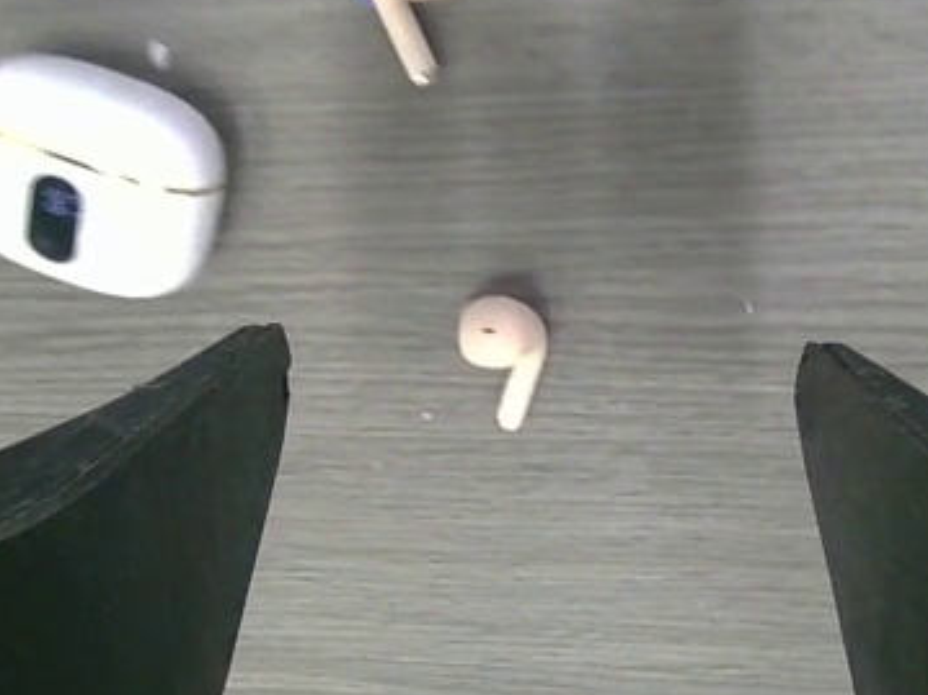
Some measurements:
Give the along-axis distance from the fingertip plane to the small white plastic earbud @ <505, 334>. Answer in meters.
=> roughly 0.038 meters
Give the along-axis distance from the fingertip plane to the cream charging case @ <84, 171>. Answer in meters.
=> roughly 0.054 meters
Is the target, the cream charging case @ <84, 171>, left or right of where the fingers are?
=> left
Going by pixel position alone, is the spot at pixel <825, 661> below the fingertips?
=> yes
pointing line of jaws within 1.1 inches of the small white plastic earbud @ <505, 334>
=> no
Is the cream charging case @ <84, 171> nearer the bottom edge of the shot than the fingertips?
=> no
